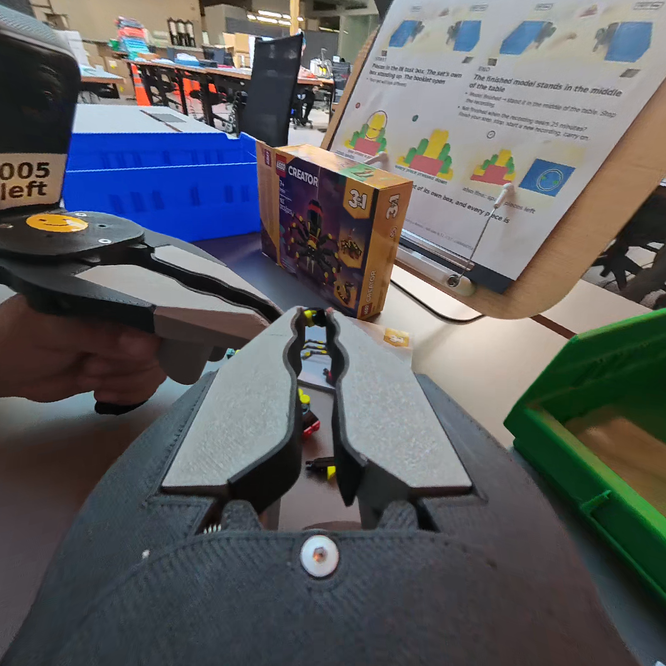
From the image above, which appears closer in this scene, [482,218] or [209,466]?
[209,466]

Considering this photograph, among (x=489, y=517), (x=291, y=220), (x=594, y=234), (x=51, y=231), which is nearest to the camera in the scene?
(x=489, y=517)

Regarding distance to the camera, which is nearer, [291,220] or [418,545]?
[418,545]

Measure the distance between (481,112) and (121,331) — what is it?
353 mm

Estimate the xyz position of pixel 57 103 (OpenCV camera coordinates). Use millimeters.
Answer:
(-129, -106, 141)

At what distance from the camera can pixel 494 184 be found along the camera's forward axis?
0.969 feet

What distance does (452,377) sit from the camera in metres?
0.299

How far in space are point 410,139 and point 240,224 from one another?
0.263 m

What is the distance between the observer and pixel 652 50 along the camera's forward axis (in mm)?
238

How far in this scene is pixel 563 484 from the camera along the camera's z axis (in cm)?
19.8

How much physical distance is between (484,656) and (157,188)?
473mm

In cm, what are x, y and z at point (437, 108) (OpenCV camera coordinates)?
(10.4, -22.7, 32.9)

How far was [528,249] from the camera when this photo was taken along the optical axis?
0.276 m

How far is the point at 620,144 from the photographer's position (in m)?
0.246

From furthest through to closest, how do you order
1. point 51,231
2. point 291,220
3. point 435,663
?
point 291,220, point 51,231, point 435,663

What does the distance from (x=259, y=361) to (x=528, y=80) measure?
0.347 meters

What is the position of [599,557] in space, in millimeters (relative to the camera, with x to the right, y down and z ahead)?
(161, 137, 194)

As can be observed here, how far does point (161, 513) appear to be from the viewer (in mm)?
56

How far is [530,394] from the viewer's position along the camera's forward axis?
8.35 inches

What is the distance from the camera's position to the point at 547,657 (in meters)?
0.041

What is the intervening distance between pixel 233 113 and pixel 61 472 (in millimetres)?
4900

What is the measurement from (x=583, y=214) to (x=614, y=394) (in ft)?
0.516

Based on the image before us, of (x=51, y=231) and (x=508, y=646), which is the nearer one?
(x=508, y=646)
